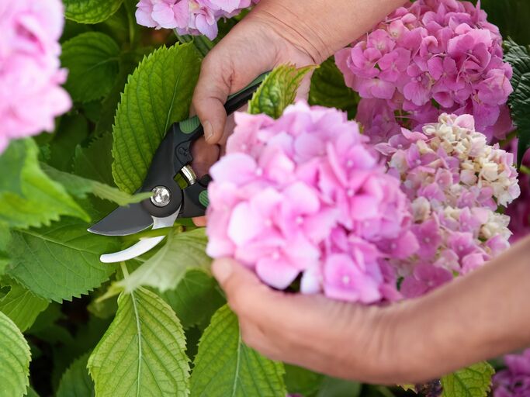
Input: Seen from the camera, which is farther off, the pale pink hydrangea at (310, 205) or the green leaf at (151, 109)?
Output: green leaf
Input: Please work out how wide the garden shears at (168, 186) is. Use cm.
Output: 5.5
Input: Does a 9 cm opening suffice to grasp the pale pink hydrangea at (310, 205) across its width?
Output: no
